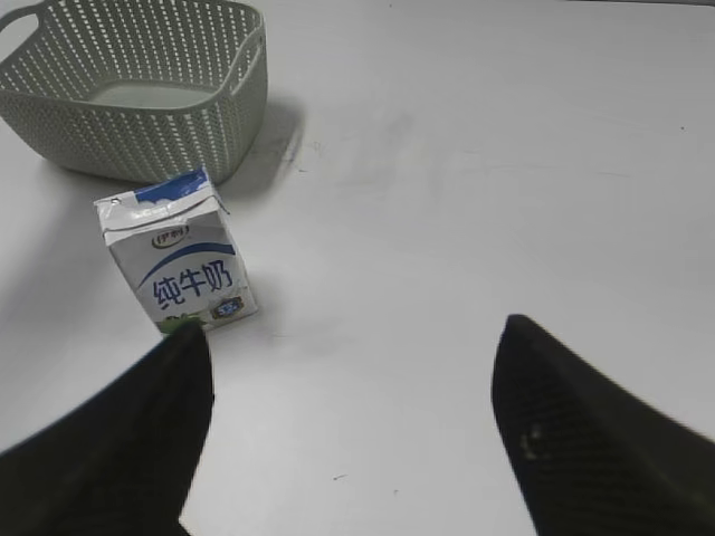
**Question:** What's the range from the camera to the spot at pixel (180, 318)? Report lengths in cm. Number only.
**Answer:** 35.4

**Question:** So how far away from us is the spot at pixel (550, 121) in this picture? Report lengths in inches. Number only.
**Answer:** 19.4

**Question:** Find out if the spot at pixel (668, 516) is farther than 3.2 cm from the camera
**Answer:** Yes.

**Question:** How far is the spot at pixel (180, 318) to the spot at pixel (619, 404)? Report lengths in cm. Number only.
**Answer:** 31.1

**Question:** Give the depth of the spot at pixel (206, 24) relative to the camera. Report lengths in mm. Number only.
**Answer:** 513

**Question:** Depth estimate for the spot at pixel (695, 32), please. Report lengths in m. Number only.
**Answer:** 0.560

